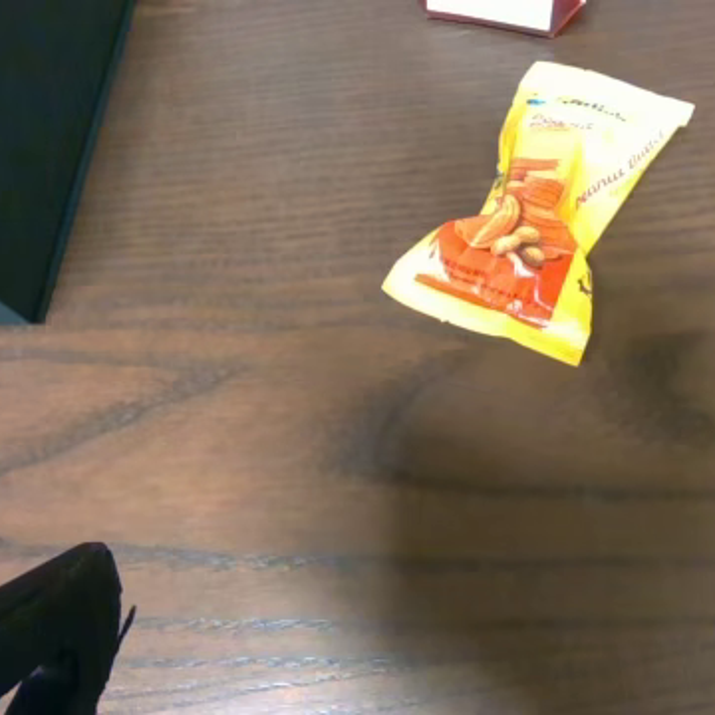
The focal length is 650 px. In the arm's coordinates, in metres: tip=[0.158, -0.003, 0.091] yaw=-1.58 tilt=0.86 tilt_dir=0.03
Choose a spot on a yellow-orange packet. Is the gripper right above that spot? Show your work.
Yellow-orange packet: pixel (495, 271)
Spot straight below the gripper: (438, 618)
Gap right in the picture ≈ 0.019 m
Gap up in the picture ≈ 0.096 m
Picture right, in the arm's axes = (cos(yaw), sin(yaw)) = (cos(-1.58), sin(-1.58)) = (-0.009, -1.000)
Picture up, in the arm's axes = (-sin(yaw), cos(yaw)) = (1.000, -0.009)
Move = gap right × picture right + gap up × picture up = 0.019 × (-0.009, -1.000) + 0.096 × (1.000, -0.009) = (0.096, -0.020) m
Target = tip + move = (0.158, -0.003) + (0.096, -0.020) = (0.254, -0.023) m
Length of the move = √(0.096² + (-0.020)²) = 0.098 m
Lined up (within 0.02 m)? 0.098 ≥ 0.02, so no
